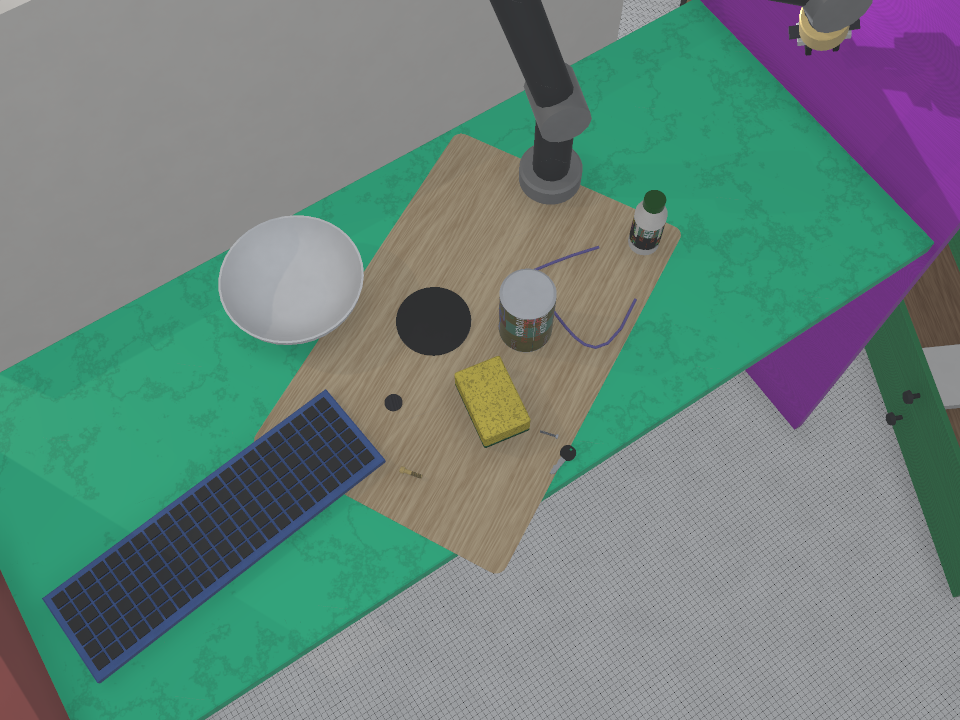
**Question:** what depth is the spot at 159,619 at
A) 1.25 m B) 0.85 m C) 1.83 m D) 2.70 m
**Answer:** A)

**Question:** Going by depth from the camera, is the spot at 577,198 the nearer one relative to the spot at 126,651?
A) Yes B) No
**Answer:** B)

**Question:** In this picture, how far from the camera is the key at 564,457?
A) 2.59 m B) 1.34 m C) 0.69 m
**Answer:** B)

